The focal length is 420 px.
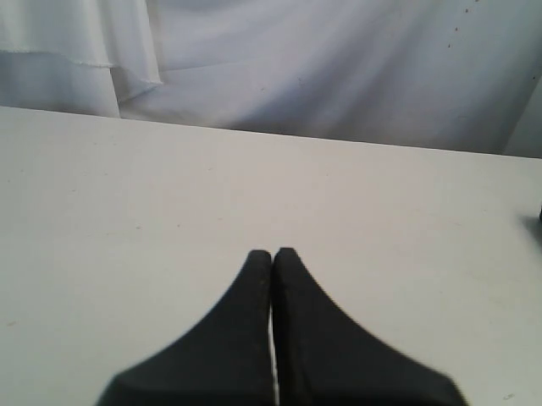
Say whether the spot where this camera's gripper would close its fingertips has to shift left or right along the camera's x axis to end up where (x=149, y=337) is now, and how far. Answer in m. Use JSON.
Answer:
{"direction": "left", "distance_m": 0.096}

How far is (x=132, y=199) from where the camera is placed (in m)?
0.498

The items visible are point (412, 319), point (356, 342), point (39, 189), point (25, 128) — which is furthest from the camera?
point (25, 128)

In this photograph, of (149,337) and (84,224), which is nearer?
(149,337)

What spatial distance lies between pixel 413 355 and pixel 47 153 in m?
0.520

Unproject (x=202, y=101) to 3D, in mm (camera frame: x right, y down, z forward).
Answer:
(-134, -168, 840)

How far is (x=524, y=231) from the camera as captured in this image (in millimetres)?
498

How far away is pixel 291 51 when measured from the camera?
78.8cm

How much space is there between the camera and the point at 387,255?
439mm

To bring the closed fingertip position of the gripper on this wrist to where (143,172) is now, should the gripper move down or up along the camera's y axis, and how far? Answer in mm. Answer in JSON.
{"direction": "up", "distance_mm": 47}

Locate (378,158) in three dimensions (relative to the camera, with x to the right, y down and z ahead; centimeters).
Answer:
(16.7, -3.9, 63.9)

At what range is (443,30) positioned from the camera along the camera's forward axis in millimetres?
774

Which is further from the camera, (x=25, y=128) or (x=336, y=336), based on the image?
(x=25, y=128)

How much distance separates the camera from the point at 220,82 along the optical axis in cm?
82.1

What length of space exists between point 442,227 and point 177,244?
0.996ft

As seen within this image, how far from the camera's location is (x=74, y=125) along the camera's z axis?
66.8 cm

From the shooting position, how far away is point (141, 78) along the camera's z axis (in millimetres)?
808

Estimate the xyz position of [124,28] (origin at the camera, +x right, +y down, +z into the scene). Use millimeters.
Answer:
(-260, -281, 757)

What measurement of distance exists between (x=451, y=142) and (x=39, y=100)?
0.834 metres

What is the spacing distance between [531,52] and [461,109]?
15.3cm

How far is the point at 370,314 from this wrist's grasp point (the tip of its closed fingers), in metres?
0.276

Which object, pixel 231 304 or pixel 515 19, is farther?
pixel 515 19

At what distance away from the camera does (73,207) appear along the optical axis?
47.5 centimetres

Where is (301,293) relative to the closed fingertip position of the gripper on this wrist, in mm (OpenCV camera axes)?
(5, -9, -30)

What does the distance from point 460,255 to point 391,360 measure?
0.432m

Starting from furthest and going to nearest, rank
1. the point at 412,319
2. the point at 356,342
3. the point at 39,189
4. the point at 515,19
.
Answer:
the point at 515,19 > the point at 39,189 > the point at 412,319 > the point at 356,342
